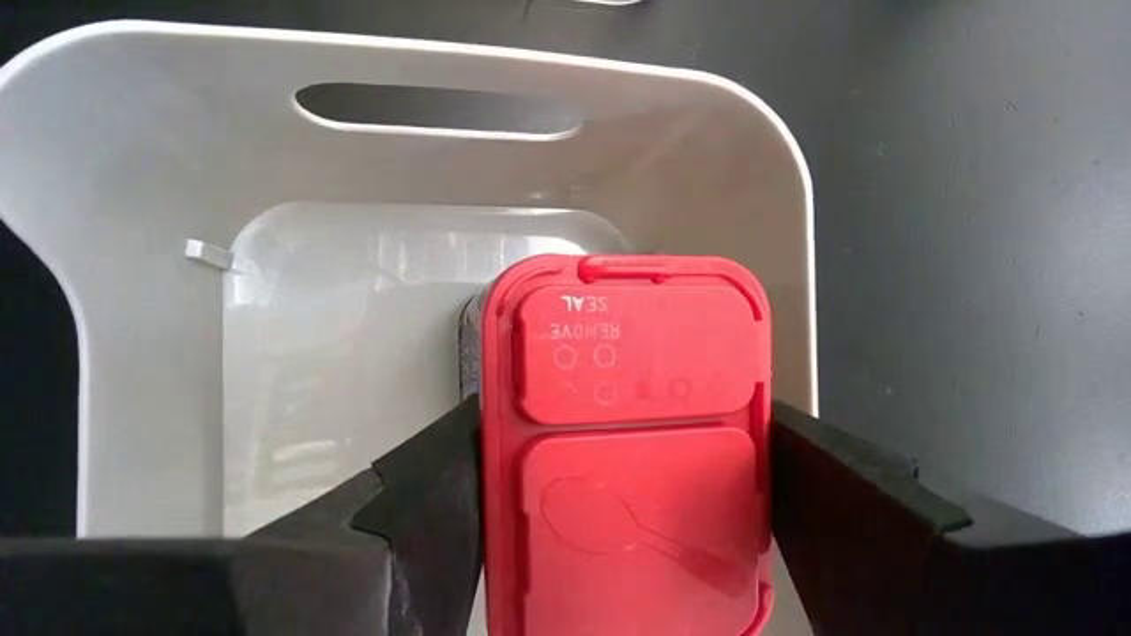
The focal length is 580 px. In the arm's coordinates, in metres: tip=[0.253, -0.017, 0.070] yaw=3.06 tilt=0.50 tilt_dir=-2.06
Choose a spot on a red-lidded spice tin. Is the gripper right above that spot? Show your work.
Red-lidded spice tin: pixel (626, 424)
Where the gripper would land: (635, 420)
Gap right in the picture ≈ -0.010 m
Gap up in the picture ≈ 0.001 m
Picture right, in the arm's axes = (cos(yaw), sin(yaw)) = (cos(3.06), sin(3.06)) = (-0.997, 0.082)
Picture up, in the arm's axes = (-sin(yaw), cos(yaw)) = (-0.082, -0.997)
Move = gap right * picture right + gap up * picture up = -0.010 * (-0.997, 0.082) + 0.001 * (-0.082, -0.997) = (0.010, -0.002) m
Goal = tip + move = (0.253, -0.017) + (0.010, -0.002) = (0.263, -0.019) m
Length of the move = sqrt(0.010^2 + (-0.002)^2) = 0.010 m
Lined up (within 0.02 m)? 0.010 < 0.02, so yes
